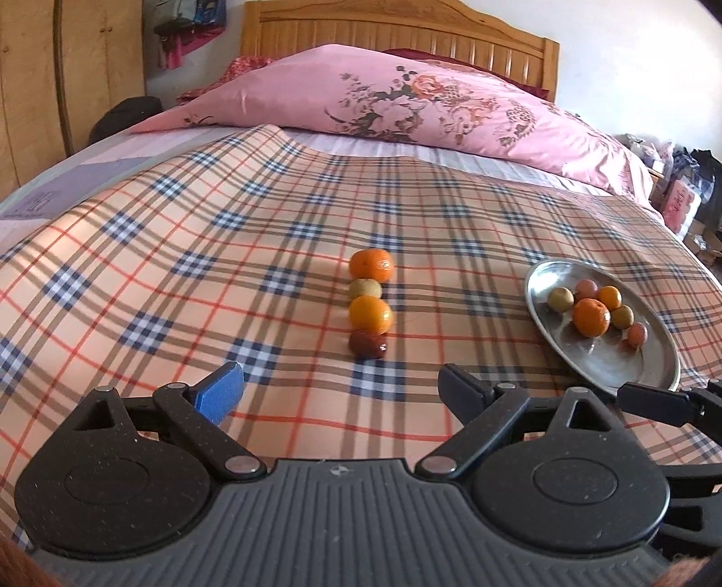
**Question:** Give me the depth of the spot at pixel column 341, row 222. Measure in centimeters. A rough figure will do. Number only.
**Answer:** 43

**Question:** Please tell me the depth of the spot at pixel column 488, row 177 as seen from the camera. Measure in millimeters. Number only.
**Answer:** 599

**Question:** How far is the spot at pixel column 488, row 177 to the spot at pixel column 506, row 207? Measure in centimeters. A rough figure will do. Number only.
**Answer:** 15

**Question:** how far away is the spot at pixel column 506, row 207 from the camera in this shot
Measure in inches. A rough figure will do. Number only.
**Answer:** 19

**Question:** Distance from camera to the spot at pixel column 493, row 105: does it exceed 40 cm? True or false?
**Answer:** True

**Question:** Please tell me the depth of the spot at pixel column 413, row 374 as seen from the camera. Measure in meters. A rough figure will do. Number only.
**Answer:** 0.25

